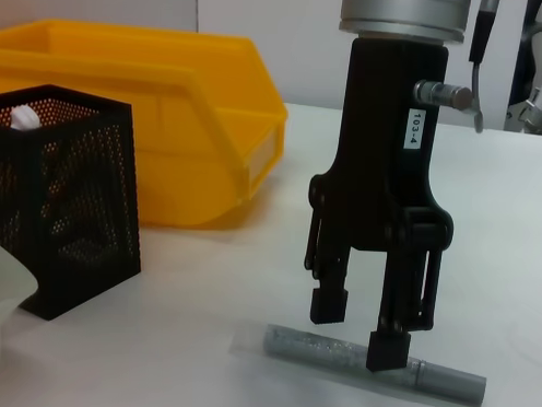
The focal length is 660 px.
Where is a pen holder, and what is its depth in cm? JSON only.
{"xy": [48, 192], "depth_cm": 34.9}
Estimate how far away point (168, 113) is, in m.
0.444
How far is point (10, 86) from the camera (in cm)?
45.9
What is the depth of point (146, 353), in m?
0.351
